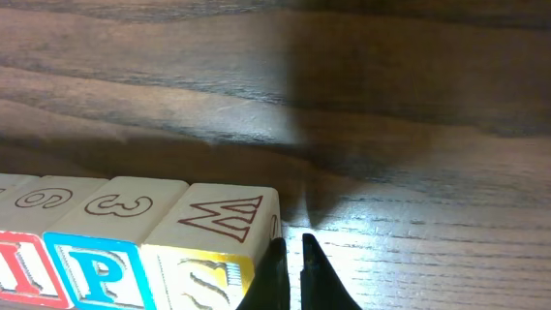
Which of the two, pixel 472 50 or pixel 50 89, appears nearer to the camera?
pixel 472 50

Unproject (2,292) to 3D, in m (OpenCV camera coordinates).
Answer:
(-0.085, 0.043, 0.100)

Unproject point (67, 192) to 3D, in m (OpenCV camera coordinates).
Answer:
(-0.069, 0.012, 0.106)

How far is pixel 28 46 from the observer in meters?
0.097

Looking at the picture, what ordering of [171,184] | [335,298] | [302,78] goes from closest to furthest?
[335,298] → [302,78] → [171,184]

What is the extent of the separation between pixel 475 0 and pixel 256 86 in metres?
0.056

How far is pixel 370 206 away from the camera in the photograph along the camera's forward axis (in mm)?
97

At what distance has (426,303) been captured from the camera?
10.9cm

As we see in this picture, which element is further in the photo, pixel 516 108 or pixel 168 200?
pixel 168 200

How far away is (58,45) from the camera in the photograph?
95 millimetres

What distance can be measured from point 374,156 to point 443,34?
35 mm

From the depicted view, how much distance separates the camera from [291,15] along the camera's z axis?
0.077 metres

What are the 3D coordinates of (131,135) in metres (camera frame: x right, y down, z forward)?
(-0.047, -0.007, 0.104)

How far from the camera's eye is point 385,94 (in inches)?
3.19

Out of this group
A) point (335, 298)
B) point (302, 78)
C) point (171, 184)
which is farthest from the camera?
point (171, 184)

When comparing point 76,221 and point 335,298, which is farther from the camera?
point 76,221

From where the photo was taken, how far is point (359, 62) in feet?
0.259

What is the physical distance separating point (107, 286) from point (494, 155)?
0.111m

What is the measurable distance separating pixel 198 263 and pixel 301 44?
0.062 meters

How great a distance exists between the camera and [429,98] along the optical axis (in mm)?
79

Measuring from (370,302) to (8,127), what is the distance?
0.144 metres

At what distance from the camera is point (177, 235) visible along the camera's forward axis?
0.269 ft

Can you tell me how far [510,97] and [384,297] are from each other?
77 millimetres
